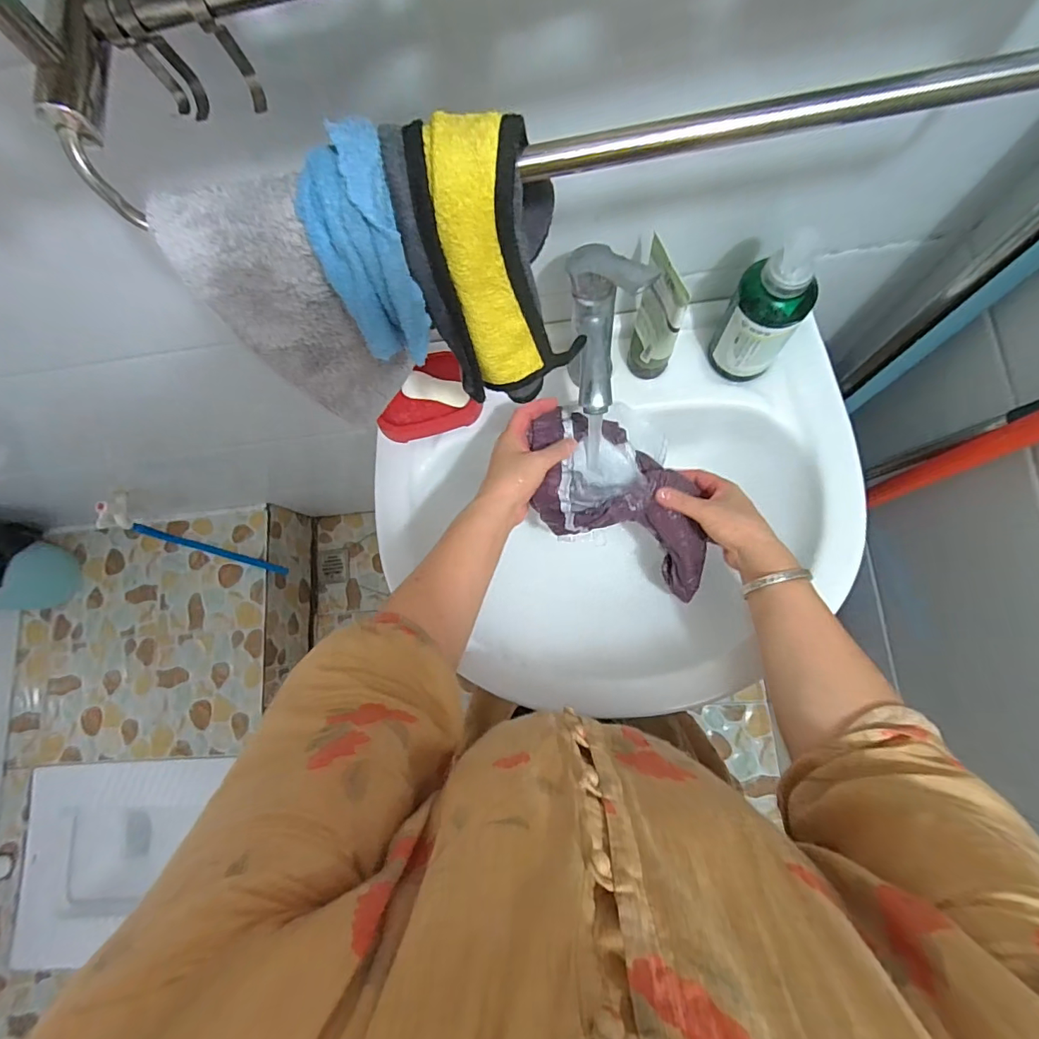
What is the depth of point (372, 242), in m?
0.253
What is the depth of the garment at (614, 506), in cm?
54.0
